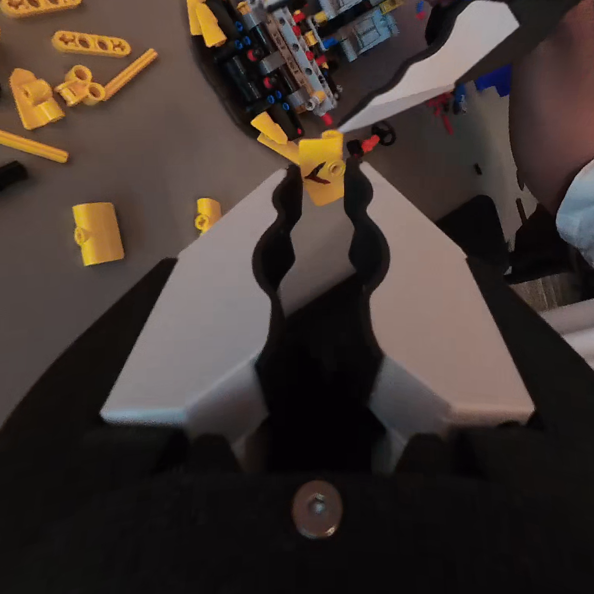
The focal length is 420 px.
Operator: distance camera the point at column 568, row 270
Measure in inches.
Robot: 45 inches
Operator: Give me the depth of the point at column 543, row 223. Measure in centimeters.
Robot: 107 centimeters
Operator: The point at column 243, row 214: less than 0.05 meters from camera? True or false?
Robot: false
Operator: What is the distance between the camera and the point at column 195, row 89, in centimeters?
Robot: 21 centimeters
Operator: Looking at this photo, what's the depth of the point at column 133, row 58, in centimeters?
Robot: 18 centimeters
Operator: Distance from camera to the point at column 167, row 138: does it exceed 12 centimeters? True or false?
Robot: true
